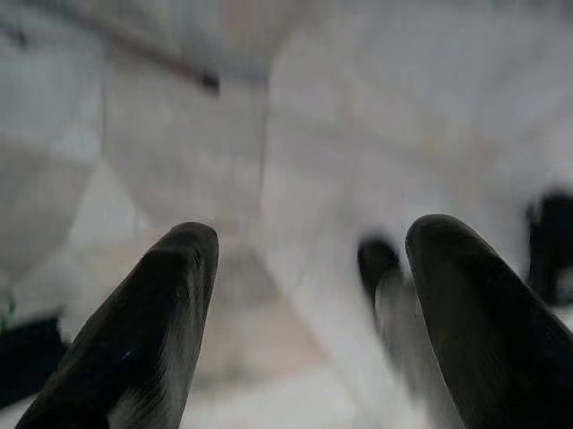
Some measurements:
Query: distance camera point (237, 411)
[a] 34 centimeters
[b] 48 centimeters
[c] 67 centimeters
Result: c
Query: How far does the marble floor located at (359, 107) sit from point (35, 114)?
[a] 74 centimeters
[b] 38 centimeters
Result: a
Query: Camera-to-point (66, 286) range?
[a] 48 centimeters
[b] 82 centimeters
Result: b
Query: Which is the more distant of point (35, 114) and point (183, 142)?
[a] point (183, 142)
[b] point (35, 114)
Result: b
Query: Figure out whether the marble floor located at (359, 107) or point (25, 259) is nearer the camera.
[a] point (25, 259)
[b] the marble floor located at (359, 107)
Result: b
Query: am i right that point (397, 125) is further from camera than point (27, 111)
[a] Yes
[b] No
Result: b
